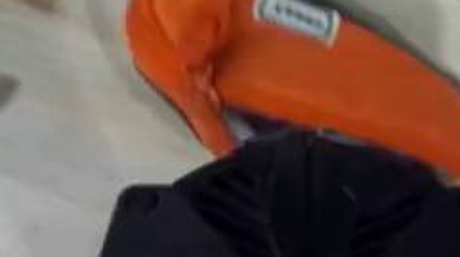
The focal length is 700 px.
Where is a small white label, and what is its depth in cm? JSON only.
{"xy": [287, 12], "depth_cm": 30.1}
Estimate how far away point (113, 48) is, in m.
0.345
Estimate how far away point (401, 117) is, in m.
0.269
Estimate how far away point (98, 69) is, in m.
0.348
